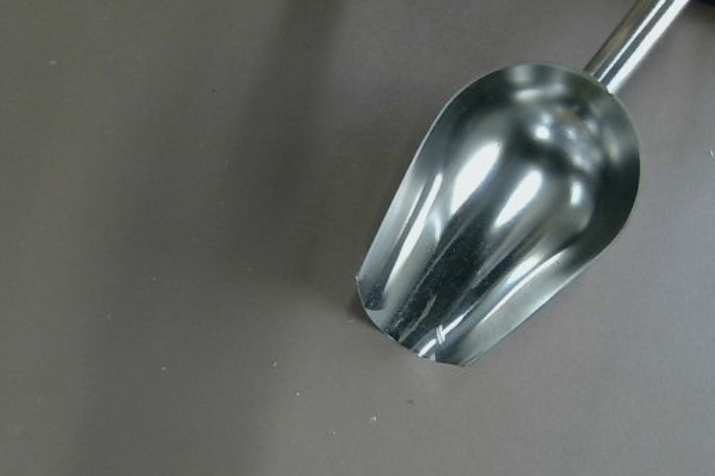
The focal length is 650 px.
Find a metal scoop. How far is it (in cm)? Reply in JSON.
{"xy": [515, 194], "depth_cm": 30.4}
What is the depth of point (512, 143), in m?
0.300
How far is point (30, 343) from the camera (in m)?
0.318
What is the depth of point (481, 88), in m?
0.288
